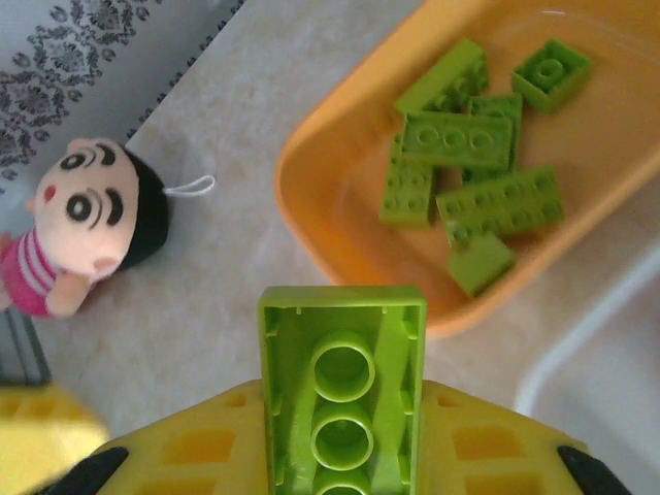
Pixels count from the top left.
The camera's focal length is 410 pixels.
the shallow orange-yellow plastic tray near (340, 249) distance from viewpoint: 26.7 centimeters.
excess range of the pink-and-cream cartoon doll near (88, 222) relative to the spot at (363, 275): 5.0 centimeters.
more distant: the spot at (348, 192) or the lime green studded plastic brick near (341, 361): The spot at (348, 192).
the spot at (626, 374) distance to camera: 20.0 centimeters.
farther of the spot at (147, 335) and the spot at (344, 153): The spot at (147, 335).
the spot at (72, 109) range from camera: 45.9 centimeters.
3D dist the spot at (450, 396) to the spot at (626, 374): 17.4 centimeters.
